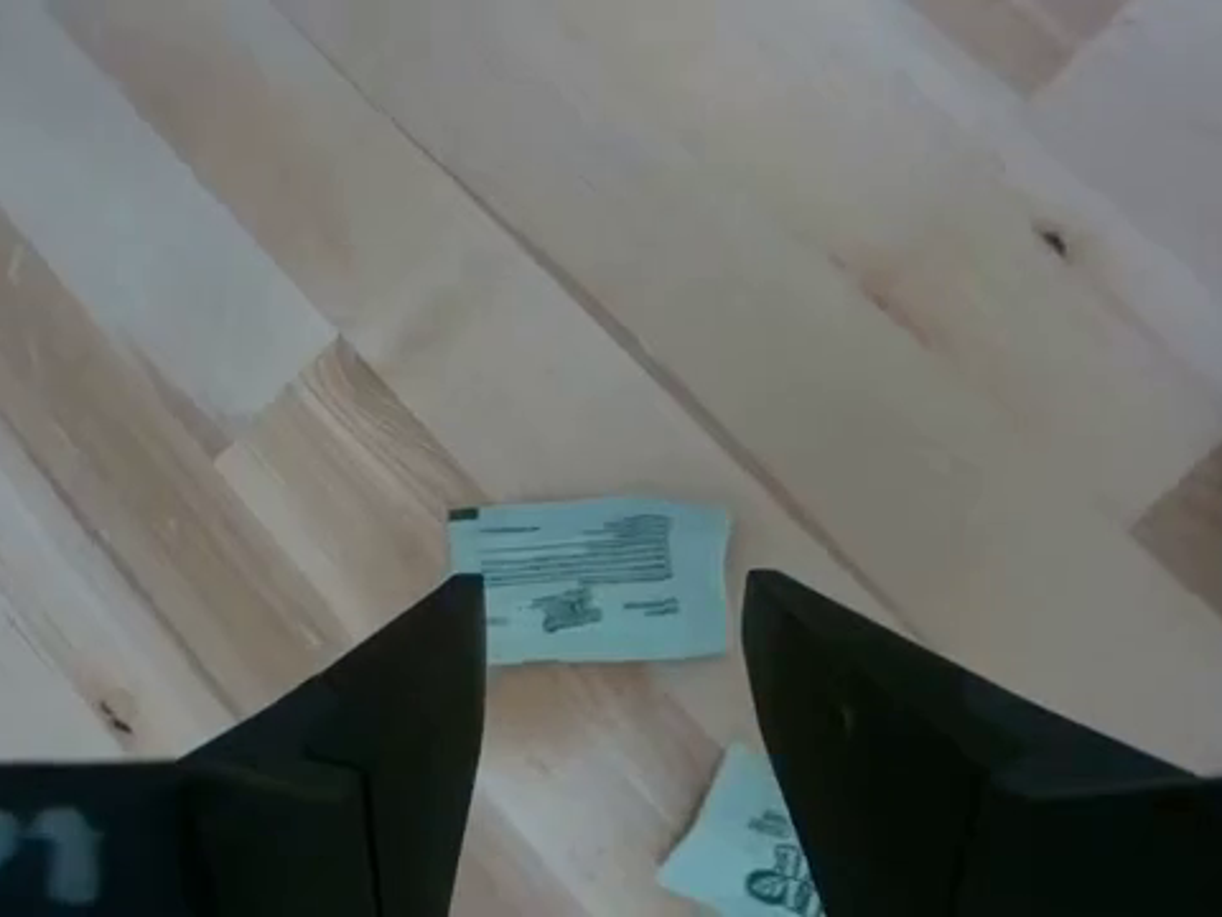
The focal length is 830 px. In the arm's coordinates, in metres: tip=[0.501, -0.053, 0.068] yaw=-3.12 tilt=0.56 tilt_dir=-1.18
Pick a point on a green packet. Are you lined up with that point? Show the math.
Green packet: at (589, 582)
Spot straight below the gripper: (667, 608)
Offset right in the image ≈ -0.016 m
Offset up in the image ≈ 0.005 m
Image right, in the arm's axes = (cos(yaw), sin(yaw)) = (cos(-3.12), sin(-3.12)) = (-1.000, -0.022)
Image up, in the arm's axes = (-sin(yaw), cos(yaw)) = (0.022, -1.000)
Move = offset right * image right + offset up * image up = -0.016 * (-1.000, -0.022) + 0.005 * (0.022, -1.000) = (0.016, -0.005) m
New position = tip + move = (0.501, -0.053) + (0.016, -0.005) = (0.517, -0.058) m
Length of the move = sqrt(0.016^2 + (-0.005)^2) = 0.017 m
Lined up (within 0.02 m)? 0.017 < 0.02, so yes
